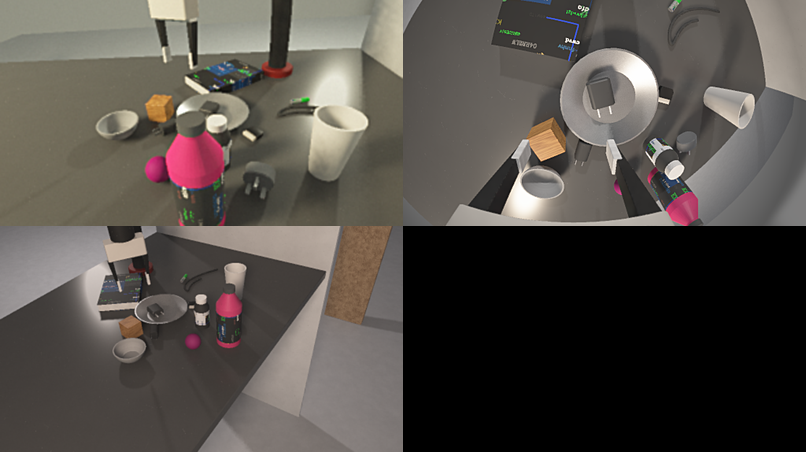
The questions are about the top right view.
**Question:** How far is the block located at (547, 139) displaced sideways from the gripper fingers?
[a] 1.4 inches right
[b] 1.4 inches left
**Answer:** b

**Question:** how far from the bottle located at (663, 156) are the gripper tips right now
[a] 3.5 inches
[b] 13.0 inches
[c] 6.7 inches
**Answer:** c

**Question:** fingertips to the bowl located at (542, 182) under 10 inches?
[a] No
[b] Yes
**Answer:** b

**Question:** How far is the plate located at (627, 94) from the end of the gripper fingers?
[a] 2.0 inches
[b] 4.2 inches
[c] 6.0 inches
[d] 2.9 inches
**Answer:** c

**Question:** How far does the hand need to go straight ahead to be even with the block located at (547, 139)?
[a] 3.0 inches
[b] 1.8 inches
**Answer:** a

